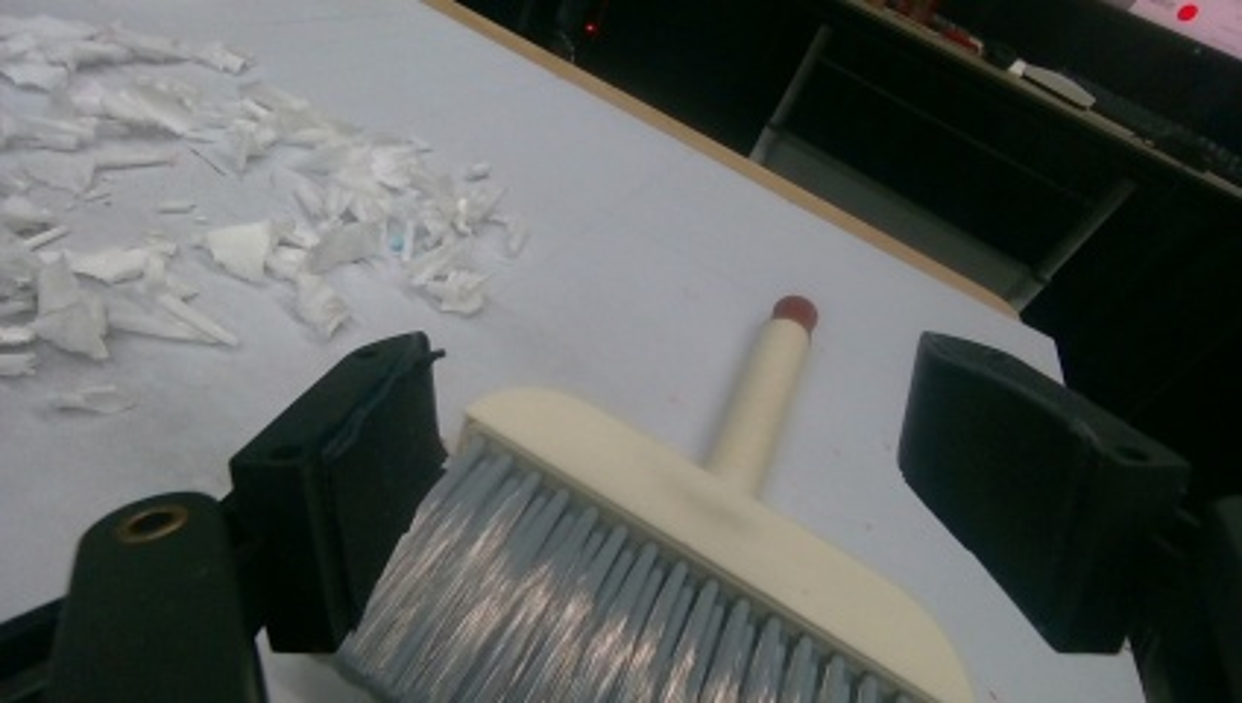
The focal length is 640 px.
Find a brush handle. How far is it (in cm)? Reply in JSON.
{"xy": [742, 449], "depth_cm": 23.1}
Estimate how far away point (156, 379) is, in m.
0.18
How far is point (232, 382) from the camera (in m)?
0.19
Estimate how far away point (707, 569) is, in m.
0.18
